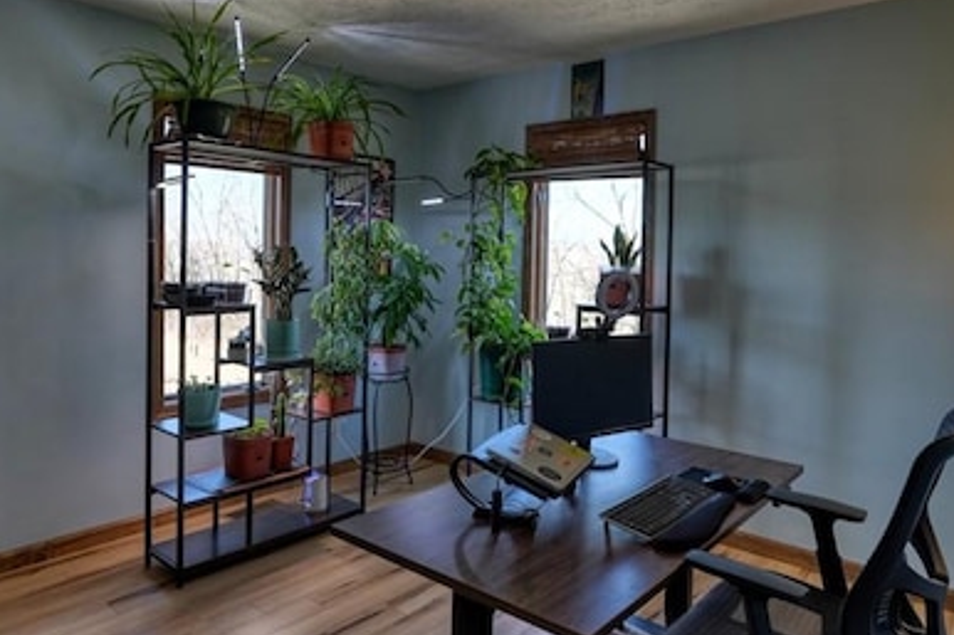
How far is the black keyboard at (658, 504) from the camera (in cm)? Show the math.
Endpoints: (614, 526), (708, 472)
Actual size ≈ 27.7 cm
Apparent size = sqrt((708 - 614)^2 + (526 - 472)^2) = 108 px
Focal length ≈ 720 px
Depth = focal length * actual size / apparent size = 720 * 27.7 / 108 = 184.7 cm
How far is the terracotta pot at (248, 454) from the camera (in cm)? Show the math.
Endpoints: (245, 431), (245, 483)
Actual size ≈ 22.9 cm
Apparent size = 483 - 431 = 52 px
Depth = focal length * actual size / apparent size = 720 * 22.9 / 52 = 317.1 cm
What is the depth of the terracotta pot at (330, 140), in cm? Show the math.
Endpoints: (306, 139), (356, 139)
Actual size ≈ 23.1 cm
Apparent size = 356 - 306 = 50 px
Depth = focal length * actual size / apparent size = 720 * 23.1 / 50 = 332.6 cm
